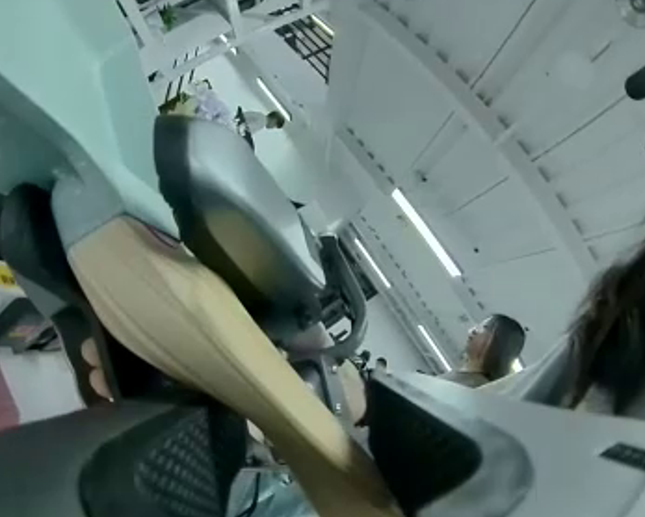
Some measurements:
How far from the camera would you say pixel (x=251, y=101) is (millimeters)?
Approximately 4225mm.
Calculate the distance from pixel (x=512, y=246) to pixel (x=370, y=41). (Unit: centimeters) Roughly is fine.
My estimate is 246cm.
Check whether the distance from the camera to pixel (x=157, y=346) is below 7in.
yes
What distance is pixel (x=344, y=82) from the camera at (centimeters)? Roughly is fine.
That's 296cm.
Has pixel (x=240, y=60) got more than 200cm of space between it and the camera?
yes
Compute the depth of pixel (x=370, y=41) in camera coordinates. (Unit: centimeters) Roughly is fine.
Roughly 231cm.
